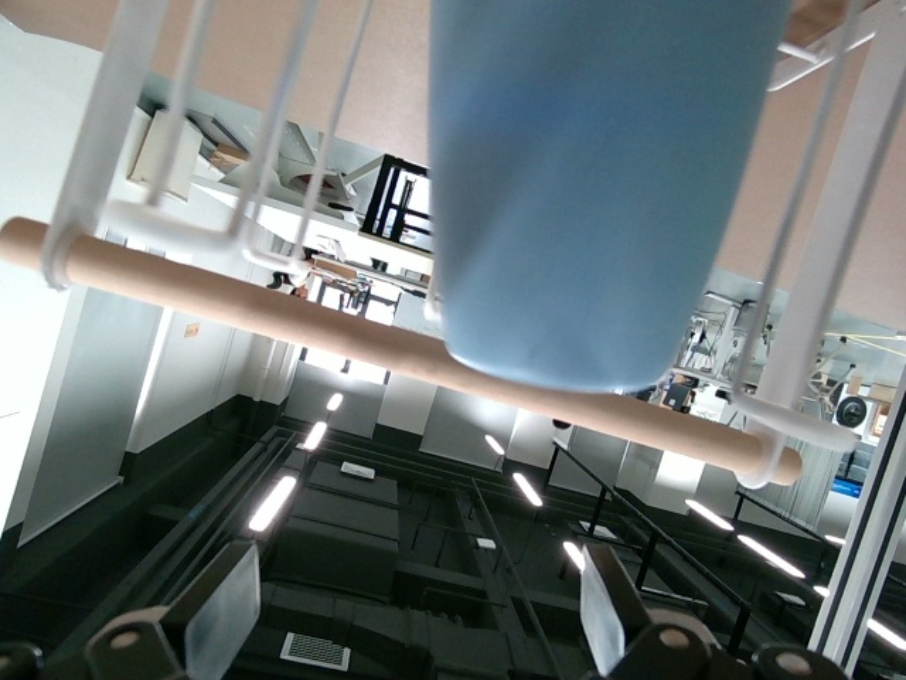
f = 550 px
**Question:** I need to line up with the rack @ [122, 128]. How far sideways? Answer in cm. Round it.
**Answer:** left 9

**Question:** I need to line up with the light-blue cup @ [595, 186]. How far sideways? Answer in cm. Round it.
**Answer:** right 4

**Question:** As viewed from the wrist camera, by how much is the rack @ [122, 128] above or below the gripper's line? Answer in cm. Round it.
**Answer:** up 13

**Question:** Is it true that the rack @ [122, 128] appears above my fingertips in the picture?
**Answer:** yes

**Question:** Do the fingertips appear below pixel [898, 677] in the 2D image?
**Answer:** no

